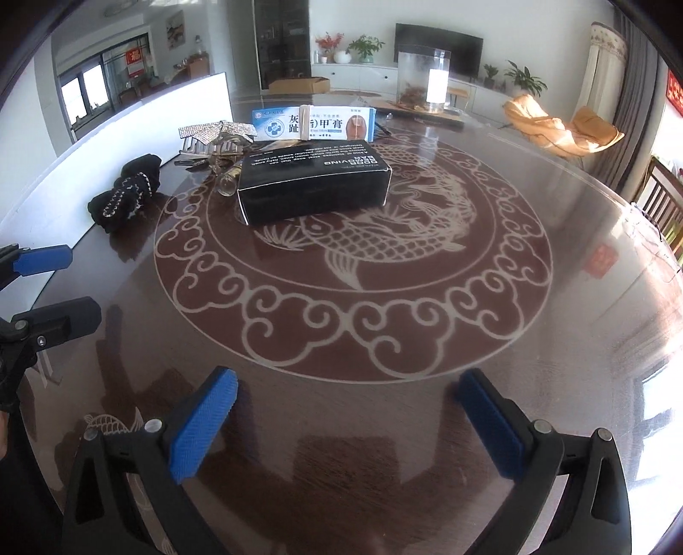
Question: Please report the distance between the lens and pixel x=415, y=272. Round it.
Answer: I'd estimate 0.15 m.

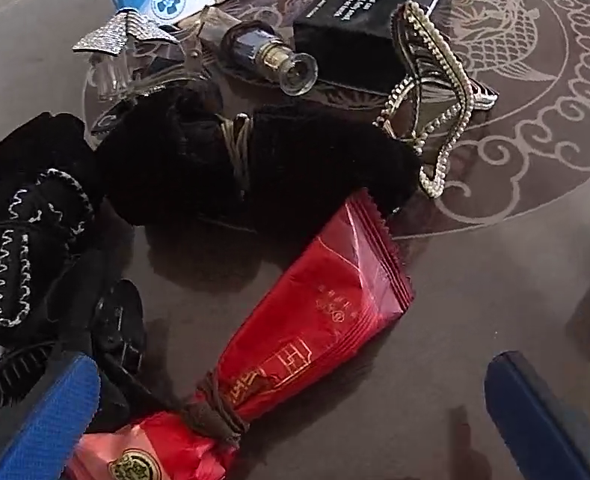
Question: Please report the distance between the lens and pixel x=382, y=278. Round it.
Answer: I'd estimate 0.13 m.

